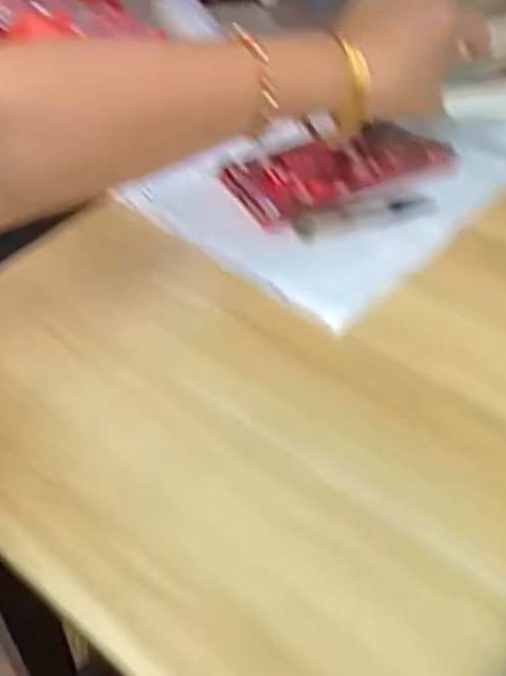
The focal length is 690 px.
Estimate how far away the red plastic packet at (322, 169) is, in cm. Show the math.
Endpoints: (243, 206), (432, 138)
Actual span ≈ 14.9 cm
Span in pixels = √((432 − 243)² + (206 − 138)²) = 201 px
Depth = focal length × actual span ÷ span in pixels = 690 × 14.9 ÷ 201 = 51.1 cm
